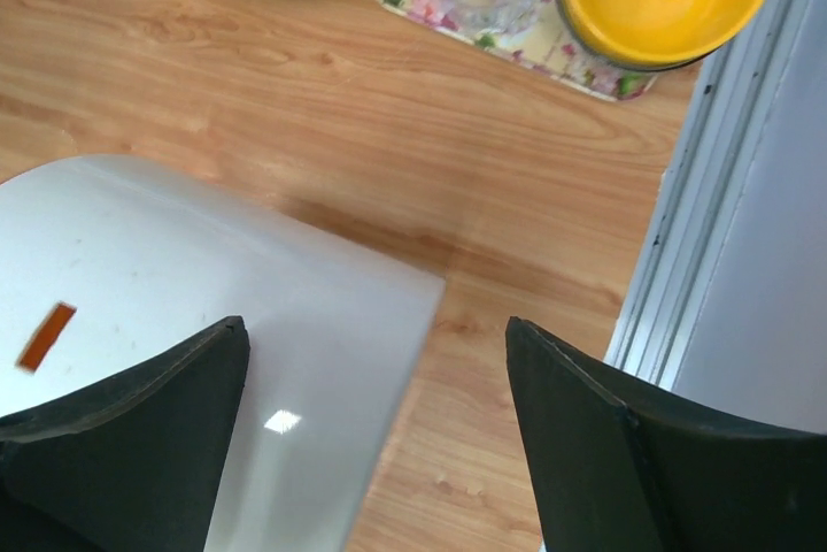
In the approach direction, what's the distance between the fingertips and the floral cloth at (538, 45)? around 10.5 in
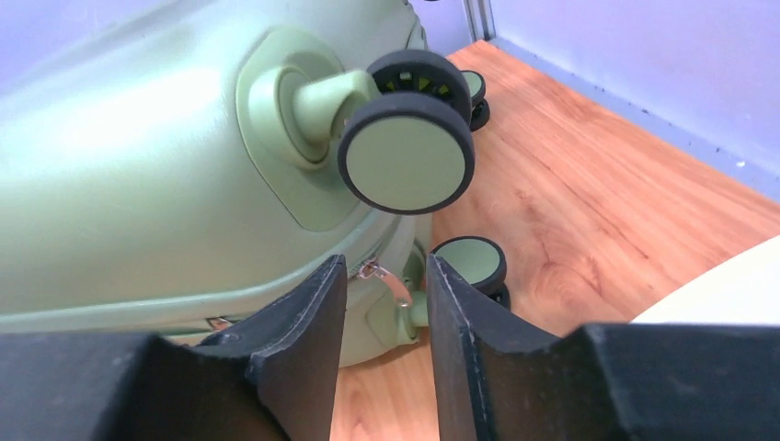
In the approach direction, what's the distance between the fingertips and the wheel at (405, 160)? around 1.3 in
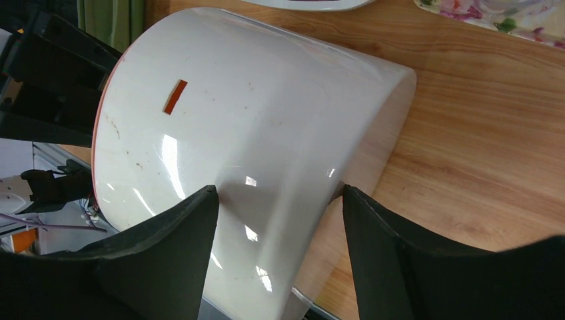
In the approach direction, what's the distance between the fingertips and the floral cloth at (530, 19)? around 7.1 in
